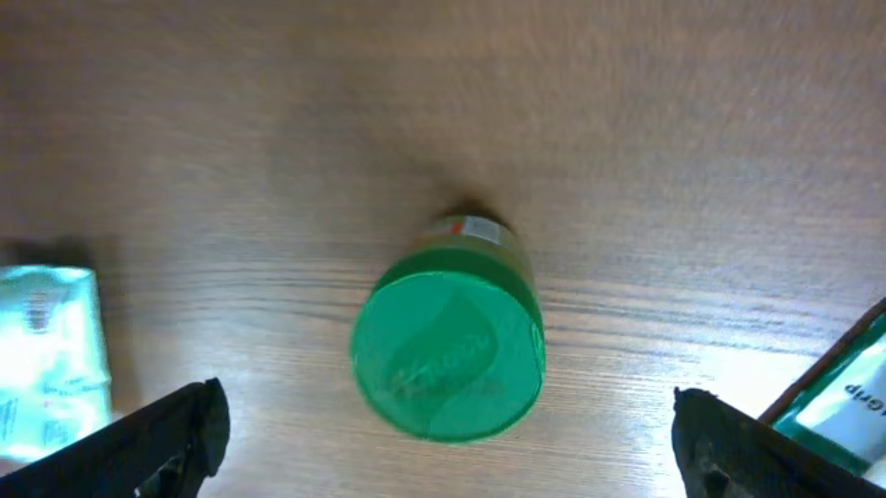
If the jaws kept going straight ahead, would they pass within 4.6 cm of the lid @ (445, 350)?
Yep
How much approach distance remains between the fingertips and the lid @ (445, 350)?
4.8 cm
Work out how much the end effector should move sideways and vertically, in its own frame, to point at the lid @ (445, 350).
Right by 0.2 cm / down by 2.0 cm
